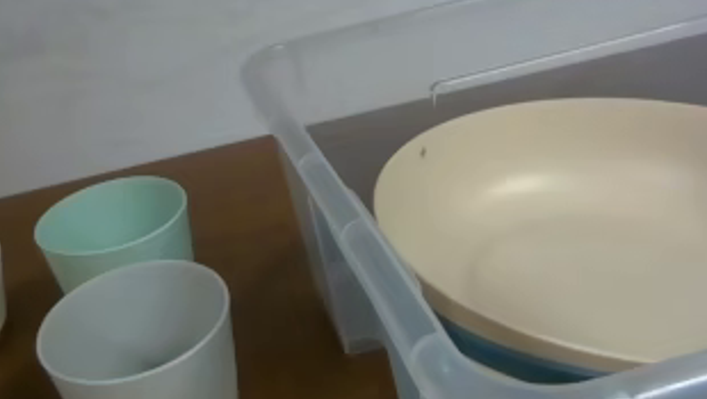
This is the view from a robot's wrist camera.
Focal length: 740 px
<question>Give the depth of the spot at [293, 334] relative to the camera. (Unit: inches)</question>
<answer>15.4 inches or so.</answer>
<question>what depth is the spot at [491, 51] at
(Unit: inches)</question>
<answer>Roughly 15.9 inches from the viewpoint.</answer>
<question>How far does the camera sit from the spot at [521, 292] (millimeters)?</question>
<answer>352 millimeters, roughly.</answer>
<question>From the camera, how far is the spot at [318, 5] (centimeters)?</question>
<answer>Somewhere near 59.7 centimeters.</answer>
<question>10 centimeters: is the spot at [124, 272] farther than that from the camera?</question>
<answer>yes</answer>
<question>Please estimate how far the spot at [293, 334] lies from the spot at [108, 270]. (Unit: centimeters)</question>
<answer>About 11.1 centimeters.</answer>
